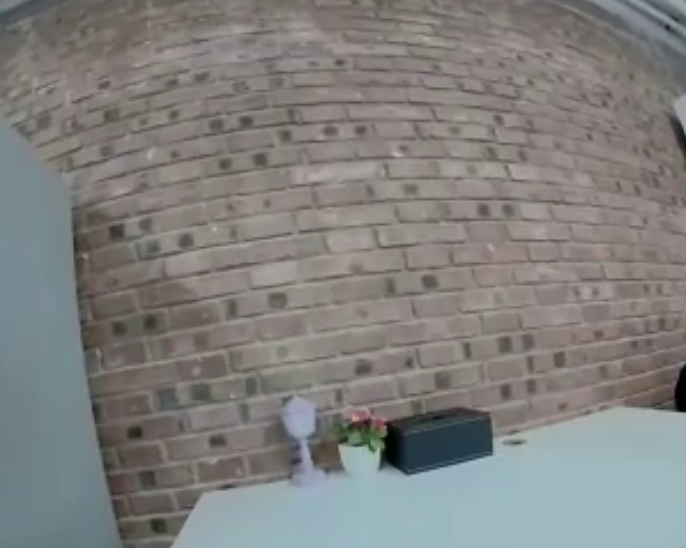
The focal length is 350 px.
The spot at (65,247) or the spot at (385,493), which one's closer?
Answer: Looking at the spot at (385,493) and the spot at (65,247), what sits nearer the lens is the spot at (385,493).
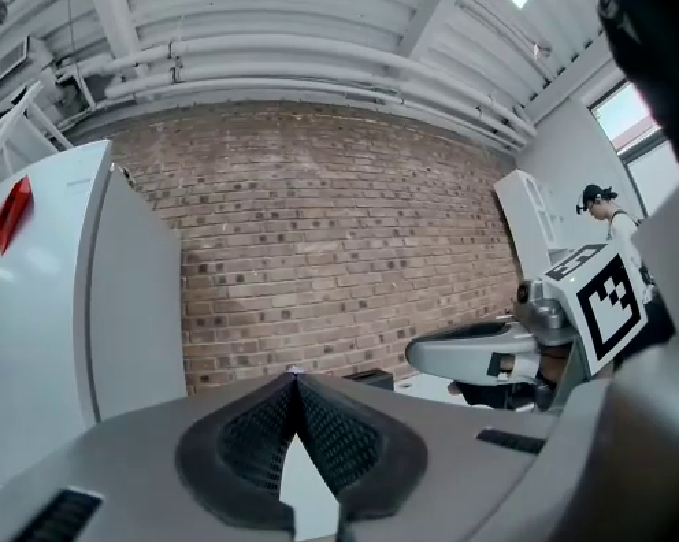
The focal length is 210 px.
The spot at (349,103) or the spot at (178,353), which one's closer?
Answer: Looking at the spot at (178,353) and the spot at (349,103), what sits nearer the lens is the spot at (178,353).
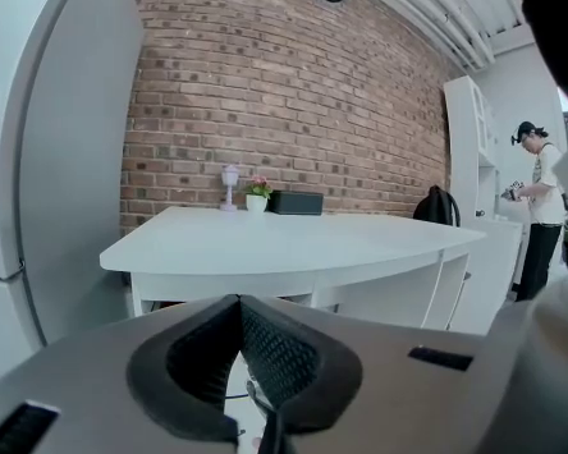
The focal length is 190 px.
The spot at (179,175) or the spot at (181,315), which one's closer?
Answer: Looking at the spot at (181,315) and the spot at (179,175), what sits nearer the lens is the spot at (181,315).
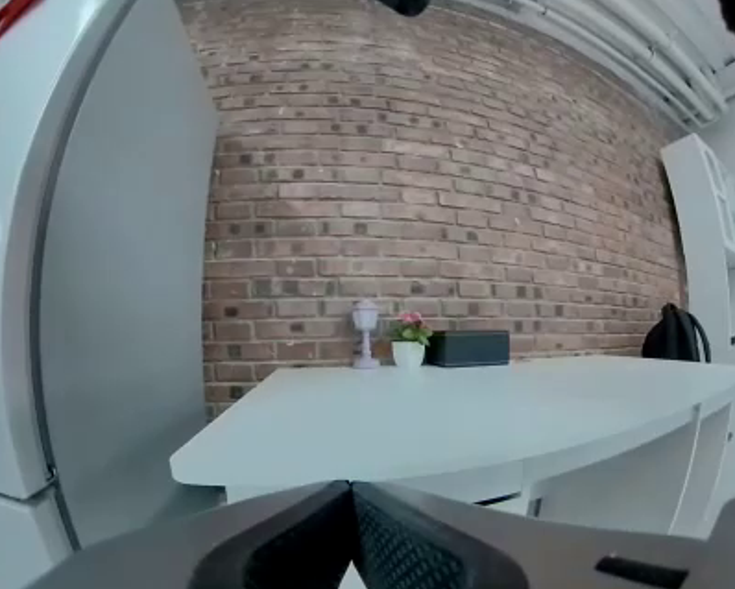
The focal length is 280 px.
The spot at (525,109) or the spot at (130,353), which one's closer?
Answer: Looking at the spot at (130,353) and the spot at (525,109), what sits nearer the lens is the spot at (130,353).
